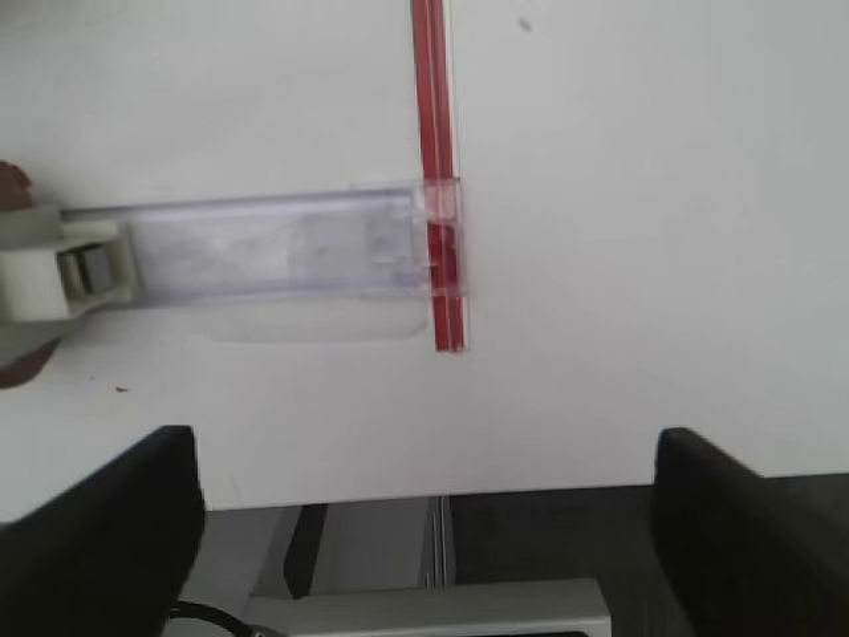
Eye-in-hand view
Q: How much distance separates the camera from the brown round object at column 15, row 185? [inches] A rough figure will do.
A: 7 in
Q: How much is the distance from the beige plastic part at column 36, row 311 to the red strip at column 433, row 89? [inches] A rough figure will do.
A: 5 in
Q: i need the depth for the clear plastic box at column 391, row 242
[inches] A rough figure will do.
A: 9 in
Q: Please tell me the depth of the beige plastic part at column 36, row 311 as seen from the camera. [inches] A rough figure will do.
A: 7 in
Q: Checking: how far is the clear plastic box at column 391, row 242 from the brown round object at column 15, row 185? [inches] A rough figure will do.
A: 4 in
